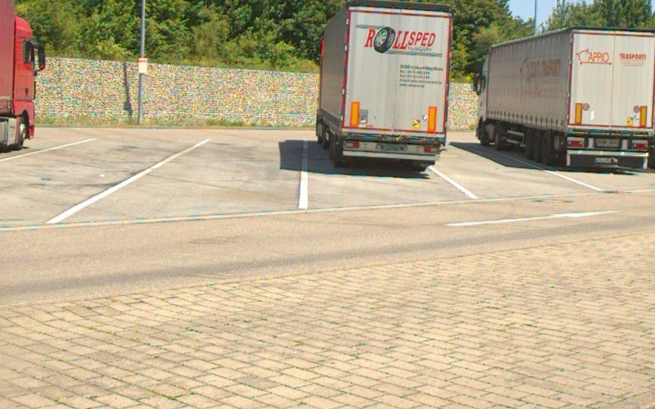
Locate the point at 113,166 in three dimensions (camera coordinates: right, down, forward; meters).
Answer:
(-4.94, -0.83, 25.76)

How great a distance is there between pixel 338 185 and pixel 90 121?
24954mm

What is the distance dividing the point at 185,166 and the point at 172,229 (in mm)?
11908

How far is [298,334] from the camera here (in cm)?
730

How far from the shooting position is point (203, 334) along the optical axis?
720cm

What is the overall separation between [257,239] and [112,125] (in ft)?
109

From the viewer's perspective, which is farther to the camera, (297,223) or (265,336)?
(297,223)

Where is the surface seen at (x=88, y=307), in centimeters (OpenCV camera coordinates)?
(-167, 68, 787)

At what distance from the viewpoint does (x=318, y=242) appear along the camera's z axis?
44.2ft

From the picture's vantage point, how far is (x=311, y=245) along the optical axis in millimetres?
13061

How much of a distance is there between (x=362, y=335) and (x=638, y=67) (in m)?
26.4

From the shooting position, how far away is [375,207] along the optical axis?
19528 millimetres

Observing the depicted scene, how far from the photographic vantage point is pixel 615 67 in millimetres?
31902

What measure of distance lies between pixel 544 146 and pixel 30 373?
100.0 feet

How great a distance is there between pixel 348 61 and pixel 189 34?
2858 centimetres

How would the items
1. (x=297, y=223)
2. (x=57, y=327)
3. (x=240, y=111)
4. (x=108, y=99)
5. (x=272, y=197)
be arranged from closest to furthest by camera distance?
1. (x=57, y=327)
2. (x=297, y=223)
3. (x=272, y=197)
4. (x=108, y=99)
5. (x=240, y=111)

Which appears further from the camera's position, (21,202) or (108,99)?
(108,99)

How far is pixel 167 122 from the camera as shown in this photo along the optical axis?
49353 mm

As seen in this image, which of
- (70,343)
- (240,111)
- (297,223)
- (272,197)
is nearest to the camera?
(70,343)

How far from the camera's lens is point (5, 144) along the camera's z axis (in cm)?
2814

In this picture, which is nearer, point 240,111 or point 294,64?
point 240,111

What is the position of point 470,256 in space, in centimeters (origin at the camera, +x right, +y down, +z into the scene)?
(143, 50, 1125)

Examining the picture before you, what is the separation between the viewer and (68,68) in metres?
46.0
